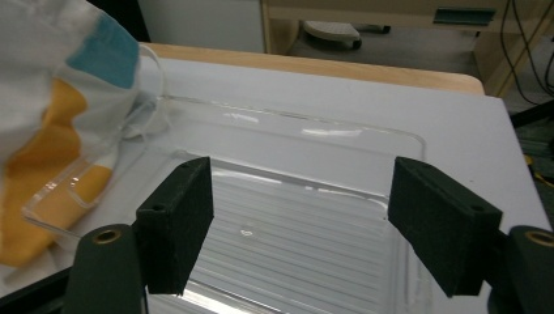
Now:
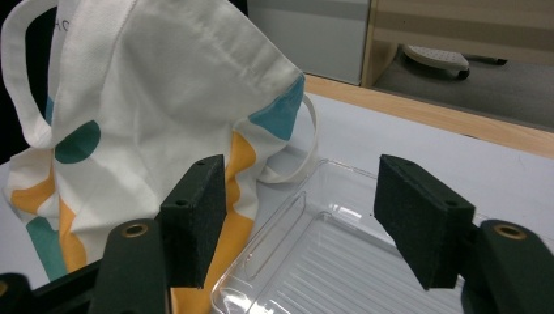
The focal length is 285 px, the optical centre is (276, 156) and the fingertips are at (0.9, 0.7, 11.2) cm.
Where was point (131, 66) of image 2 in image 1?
out of view
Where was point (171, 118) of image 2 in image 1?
out of view
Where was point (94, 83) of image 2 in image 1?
out of view
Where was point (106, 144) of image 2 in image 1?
out of view
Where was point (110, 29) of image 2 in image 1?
out of view
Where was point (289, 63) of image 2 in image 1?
[85, 3]
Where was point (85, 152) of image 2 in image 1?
out of view
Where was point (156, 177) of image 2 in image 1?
out of view
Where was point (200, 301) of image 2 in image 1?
[35, 233]
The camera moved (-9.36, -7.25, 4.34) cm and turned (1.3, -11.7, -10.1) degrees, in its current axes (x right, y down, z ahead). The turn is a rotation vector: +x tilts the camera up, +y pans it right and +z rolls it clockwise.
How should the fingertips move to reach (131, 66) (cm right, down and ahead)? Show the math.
In image 1: out of view, so can't triangulate
Depth by eye ≈ 18.9 cm
Right of the camera ≈ -9.7 cm
Down from the camera ≈ -6.1 cm
From the fingertips = (right, down, depth) − fingertips = (-9.7, -6.1, 18.9) − (0.9, 0.7, 11.2) = (-10.6, -6.8, 7.7) cm
If I closed now, would that point be between the fingertips? no
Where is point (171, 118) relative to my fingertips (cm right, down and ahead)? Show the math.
In image 1: out of view, so can't triangulate
Depth by eye ≈ 22.1 cm
Right of the camera = (x − centre x) × depth ÷ focal length = (171 − 276) × 22.1 ÷ 285 = -8.1 cm
Down from the camera = (y − centre y) × depth ÷ focal length = (118 − 156) × 22.1 ÷ 285 = -2.9 cm
From the fingertips = (right, down, depth) − fingertips = (-8.1, -2.9, 22.1) − (0.9, 0.7, 11.2) = (-9.0, -3.6, 10.9) cm
If I closed now, would that point be between the fingertips? no
